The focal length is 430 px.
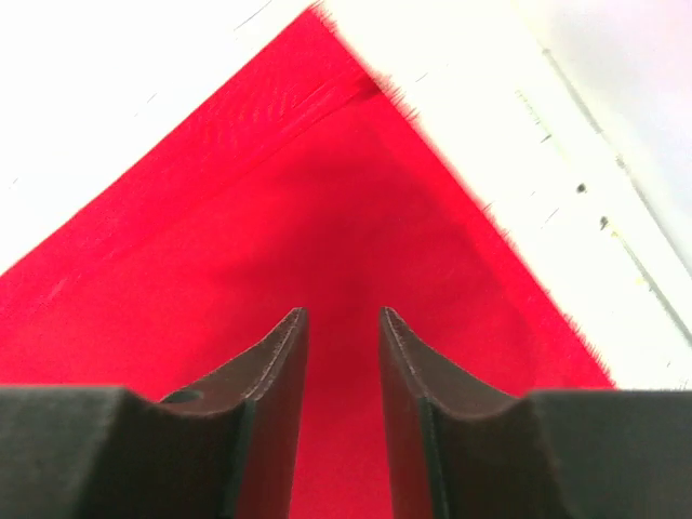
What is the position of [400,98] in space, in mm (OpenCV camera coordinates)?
(21, -65, 166)

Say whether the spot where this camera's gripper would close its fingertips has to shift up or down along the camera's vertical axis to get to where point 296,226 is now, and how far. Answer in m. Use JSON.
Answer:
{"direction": "up", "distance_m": 0.034}

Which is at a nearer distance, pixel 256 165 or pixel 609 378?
pixel 256 165

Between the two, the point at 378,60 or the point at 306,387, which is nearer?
the point at 378,60

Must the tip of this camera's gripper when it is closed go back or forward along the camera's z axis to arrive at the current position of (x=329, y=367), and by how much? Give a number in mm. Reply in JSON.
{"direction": "forward", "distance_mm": 33}

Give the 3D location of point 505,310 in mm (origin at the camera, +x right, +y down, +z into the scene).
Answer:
(68, 20, 180)

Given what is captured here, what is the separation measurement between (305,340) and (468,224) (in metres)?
0.09

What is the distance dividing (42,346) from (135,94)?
11.1 centimetres

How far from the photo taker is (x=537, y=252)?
178 mm

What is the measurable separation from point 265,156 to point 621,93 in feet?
0.47

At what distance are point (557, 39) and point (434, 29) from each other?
0.05 m

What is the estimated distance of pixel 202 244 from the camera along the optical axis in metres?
0.17

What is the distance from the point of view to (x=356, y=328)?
18.0 cm

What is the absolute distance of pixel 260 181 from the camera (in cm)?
16.8

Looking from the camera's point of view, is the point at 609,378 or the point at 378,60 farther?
the point at 609,378

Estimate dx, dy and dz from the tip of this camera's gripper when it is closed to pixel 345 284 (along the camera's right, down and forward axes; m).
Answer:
(0.001, -0.011, 0.027)

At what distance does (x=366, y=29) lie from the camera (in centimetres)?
16.1

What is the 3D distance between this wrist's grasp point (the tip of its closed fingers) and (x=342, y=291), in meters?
0.03

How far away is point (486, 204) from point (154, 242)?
0.14 m

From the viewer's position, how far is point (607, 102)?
0.561 ft

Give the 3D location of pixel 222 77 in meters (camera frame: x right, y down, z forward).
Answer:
(-0.048, -0.072, 0.163)

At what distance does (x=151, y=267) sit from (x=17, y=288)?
0.06 metres

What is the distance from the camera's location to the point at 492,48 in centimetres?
16.7

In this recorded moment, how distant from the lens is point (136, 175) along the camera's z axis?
166 millimetres

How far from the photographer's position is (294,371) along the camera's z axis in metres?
0.10
